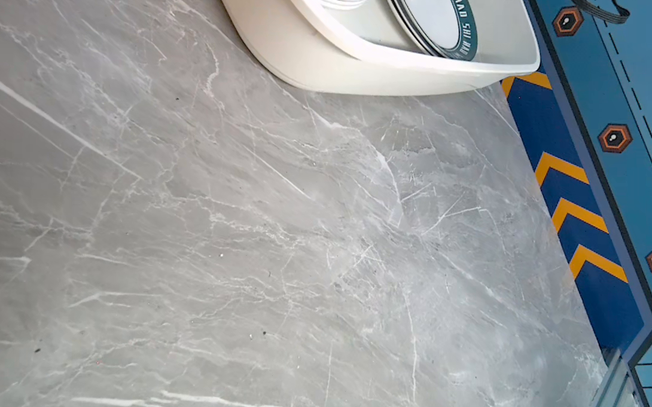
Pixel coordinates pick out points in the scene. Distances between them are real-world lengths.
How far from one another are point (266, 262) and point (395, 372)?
0.466 ft

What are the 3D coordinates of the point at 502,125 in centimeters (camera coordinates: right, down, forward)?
(27.6, -11.4, 62.1)

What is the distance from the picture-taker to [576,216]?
2.248ft

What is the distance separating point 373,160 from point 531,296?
11.84 inches

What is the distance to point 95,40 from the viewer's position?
0.258 m

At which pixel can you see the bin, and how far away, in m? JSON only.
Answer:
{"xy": [313, 57], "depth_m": 0.295}

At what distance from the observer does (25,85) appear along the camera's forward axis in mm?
226

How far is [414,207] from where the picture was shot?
410mm

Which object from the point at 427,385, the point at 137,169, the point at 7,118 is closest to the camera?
the point at 7,118

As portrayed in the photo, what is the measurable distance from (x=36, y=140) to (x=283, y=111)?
17.1 cm

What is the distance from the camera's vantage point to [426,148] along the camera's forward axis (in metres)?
0.459

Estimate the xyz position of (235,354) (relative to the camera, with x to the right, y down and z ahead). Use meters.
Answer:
(-0.055, 0.088, 0.247)

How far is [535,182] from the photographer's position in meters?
0.641

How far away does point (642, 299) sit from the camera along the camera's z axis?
631 millimetres

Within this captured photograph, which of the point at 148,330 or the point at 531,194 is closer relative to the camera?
the point at 148,330

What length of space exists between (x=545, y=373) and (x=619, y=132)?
1.294 ft

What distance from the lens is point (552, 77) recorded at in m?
0.687

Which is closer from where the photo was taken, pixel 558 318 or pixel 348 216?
pixel 348 216
